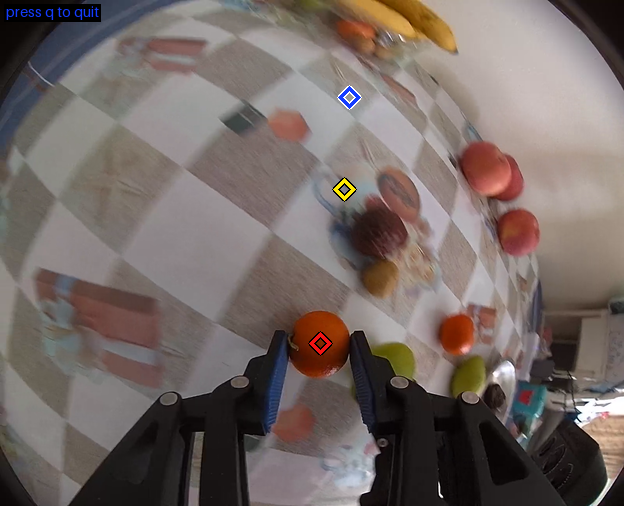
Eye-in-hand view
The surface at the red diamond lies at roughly 11.5 cm from the camera.
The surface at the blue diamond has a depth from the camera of 16.3 cm.
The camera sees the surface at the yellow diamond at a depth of 15.8 cm.
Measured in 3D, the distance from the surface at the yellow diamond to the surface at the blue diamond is 9.3 cm.
